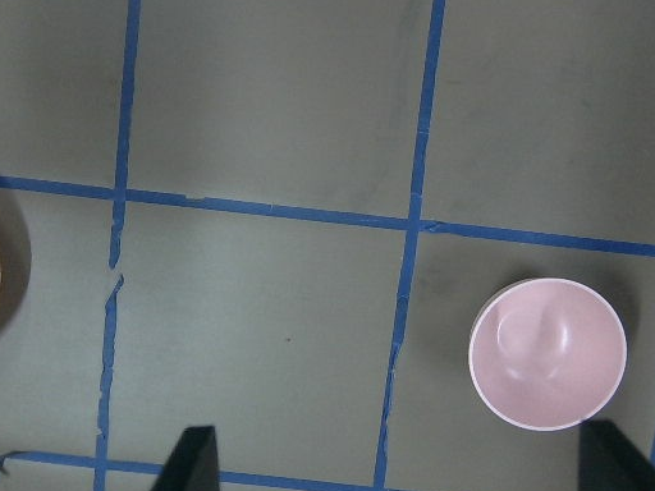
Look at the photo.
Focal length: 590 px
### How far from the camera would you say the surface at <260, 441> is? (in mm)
524 mm.

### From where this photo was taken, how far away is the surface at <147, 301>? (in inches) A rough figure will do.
20 in.

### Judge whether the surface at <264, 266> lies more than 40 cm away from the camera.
Yes.

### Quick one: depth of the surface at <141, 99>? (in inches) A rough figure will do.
19 in.

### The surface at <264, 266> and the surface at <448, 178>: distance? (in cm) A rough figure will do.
17 cm.

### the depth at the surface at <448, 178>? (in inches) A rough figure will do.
19 in.

